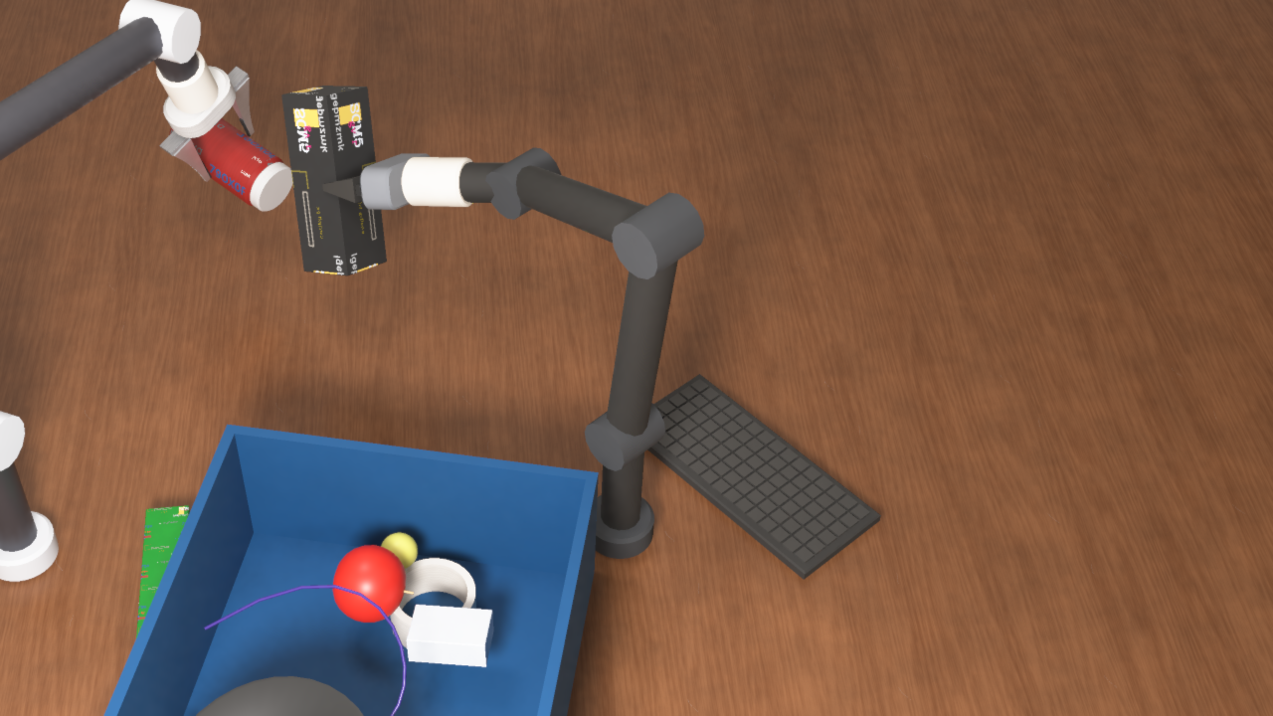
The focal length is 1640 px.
the point at 832,534 z distance from camera: 1.87 m
point-to-point distance the point at 563,536–the box at 328,157: 0.51 m
the keyboard at 758,477 camera distance: 1.93 m
